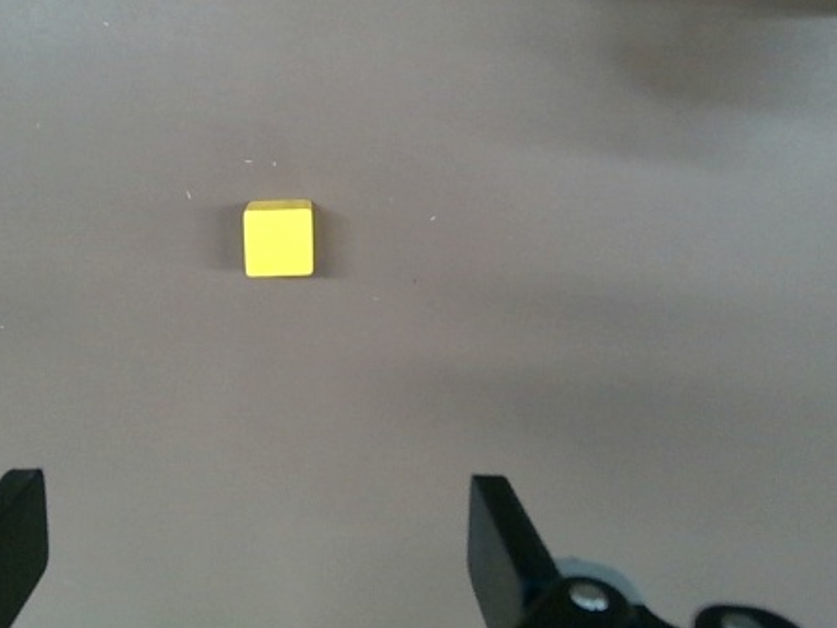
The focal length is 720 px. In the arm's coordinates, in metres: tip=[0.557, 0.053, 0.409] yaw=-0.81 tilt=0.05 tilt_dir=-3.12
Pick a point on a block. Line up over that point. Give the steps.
Block: at (280, 241)
Going straight down, the gripper lands at: (310, 236)
Error right in the image ≈ -0.021 m
Error up in the image ≈ -0.003 m
Image right, in the arm's axes = (cos(yaw), sin(yaw)) = (cos(-0.81), sin(-0.81)) = (0.689, -0.724)
Image up, in the arm's axes = (-sin(yaw), cos(yaw)) = (0.724, 0.689)
Move = error right × image right + error up × image up = -0.021 × (0.689, -0.724) + (-0.003) × (0.724, 0.689) = (-0.017, 0.013) m
Target = tip + move = (0.557, 0.053) + (-0.017, 0.013) = (0.540, 0.066) m
Distance to move = √((-0.017)² + 0.013²) = 0.021 m
Lined up already (within 0.02 m)? 0.021 ≥ 0.02, so no
